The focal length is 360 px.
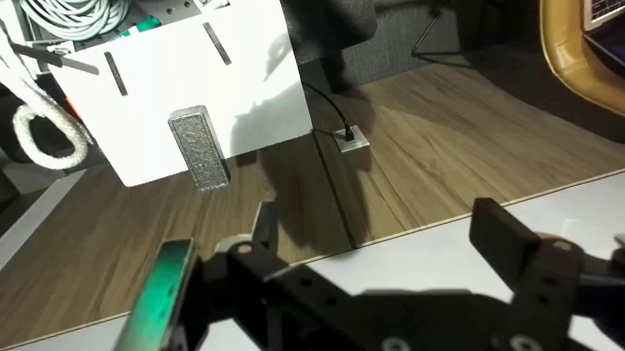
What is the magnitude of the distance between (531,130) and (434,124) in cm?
23.7

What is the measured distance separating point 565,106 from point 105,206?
1.348m

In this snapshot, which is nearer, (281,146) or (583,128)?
(583,128)

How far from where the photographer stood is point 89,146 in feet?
4.636

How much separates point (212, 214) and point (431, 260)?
0.555 metres

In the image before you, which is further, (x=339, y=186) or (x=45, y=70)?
(x=339, y=186)

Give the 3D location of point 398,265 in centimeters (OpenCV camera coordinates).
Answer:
(15.4, 16.0, 63.7)

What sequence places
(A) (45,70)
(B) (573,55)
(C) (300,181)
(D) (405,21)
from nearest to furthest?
1. (A) (45,70)
2. (B) (573,55)
3. (C) (300,181)
4. (D) (405,21)

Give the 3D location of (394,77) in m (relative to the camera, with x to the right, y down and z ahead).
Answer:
(0.322, -0.387, 1.398)

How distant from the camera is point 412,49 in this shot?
1.371 meters

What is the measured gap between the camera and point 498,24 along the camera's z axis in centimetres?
136.4

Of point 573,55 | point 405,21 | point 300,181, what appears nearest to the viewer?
point 573,55

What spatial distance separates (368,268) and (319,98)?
0.903 meters

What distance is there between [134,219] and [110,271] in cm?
20.6

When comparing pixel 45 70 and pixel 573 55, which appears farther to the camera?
pixel 573 55

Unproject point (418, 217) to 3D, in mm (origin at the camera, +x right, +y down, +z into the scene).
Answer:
(214, 83, 722)

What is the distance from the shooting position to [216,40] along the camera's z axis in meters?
0.453

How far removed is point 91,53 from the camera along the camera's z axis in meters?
0.443

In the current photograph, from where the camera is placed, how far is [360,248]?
2.277 feet

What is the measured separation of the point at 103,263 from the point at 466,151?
0.927 metres

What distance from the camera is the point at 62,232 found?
3.500 ft

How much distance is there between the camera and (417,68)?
4.614ft

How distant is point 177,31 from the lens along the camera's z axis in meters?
0.443
